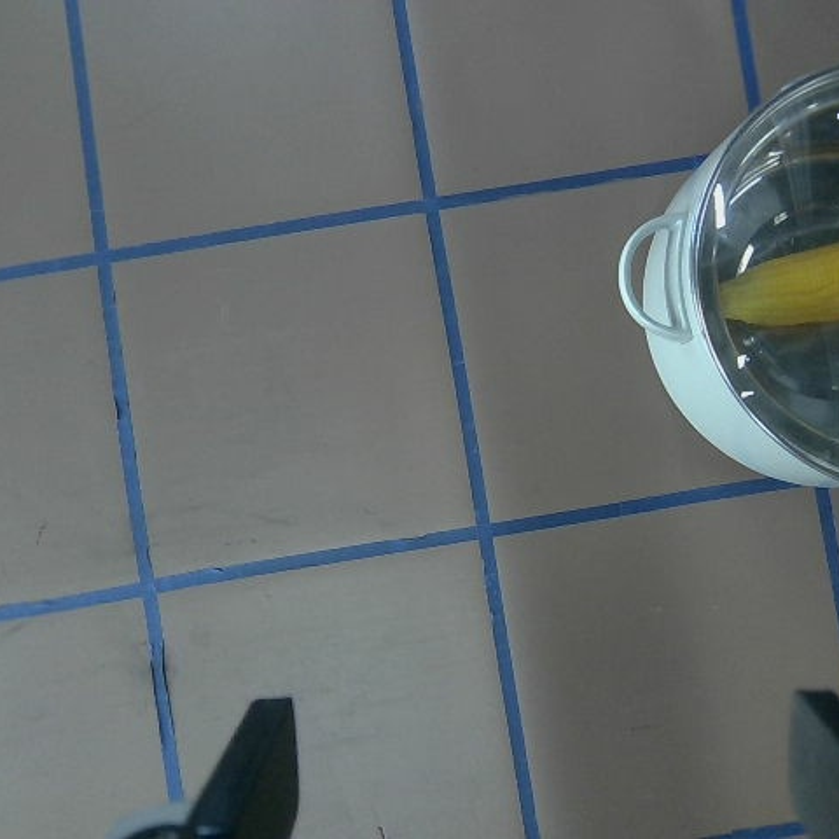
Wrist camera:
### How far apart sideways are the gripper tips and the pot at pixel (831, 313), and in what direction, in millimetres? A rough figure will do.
right by 209

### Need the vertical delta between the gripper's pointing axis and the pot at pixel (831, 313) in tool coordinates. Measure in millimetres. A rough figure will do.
up by 88

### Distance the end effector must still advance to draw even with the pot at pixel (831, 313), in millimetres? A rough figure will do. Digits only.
351

